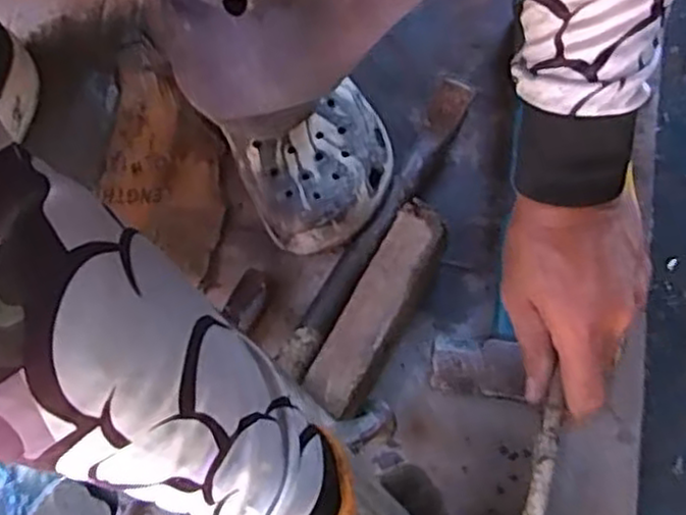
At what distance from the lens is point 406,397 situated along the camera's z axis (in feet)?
1.75

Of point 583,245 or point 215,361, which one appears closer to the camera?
point 215,361

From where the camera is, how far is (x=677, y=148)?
0.58 meters

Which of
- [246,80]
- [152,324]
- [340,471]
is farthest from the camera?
[246,80]

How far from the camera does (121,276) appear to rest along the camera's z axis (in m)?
0.26

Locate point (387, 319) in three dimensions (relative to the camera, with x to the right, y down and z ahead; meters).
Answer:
(0.031, 0.042, 0.501)

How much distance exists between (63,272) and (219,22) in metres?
0.22

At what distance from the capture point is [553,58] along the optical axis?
38.0 cm

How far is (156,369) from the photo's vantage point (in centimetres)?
26.2

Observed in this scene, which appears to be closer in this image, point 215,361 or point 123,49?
point 215,361

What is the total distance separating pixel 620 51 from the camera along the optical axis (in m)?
0.37

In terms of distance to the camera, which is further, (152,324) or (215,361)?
(215,361)

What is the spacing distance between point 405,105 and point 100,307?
389mm

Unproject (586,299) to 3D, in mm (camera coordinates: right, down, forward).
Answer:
(135, 23, 407)

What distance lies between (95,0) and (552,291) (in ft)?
1.56

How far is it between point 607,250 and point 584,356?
6.1 cm

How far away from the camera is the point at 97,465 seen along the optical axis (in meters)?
0.27

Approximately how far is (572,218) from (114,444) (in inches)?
10.87

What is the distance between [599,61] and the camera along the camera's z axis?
1.225ft

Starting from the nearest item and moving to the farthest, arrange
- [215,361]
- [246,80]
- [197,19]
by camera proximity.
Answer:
[215,361]
[246,80]
[197,19]

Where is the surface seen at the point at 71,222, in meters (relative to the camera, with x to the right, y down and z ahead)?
(-0.093, -0.012, 0.254)

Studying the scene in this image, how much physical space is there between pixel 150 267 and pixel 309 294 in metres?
0.29

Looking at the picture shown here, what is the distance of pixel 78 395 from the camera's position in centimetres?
24.4
